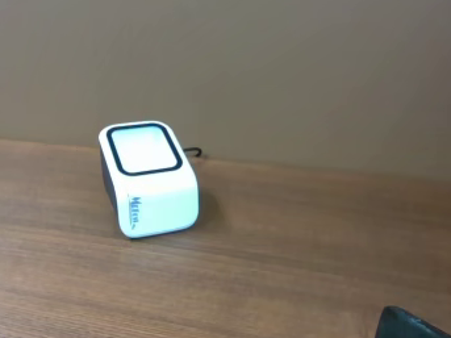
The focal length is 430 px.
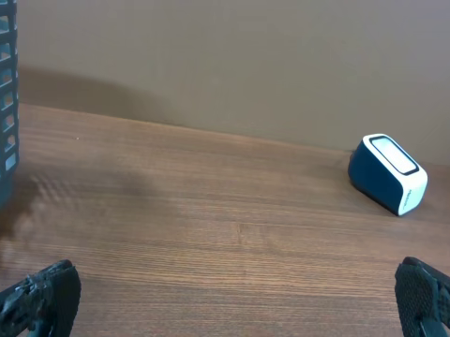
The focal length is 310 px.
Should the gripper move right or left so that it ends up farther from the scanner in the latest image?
Left.
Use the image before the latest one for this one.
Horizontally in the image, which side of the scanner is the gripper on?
Right.
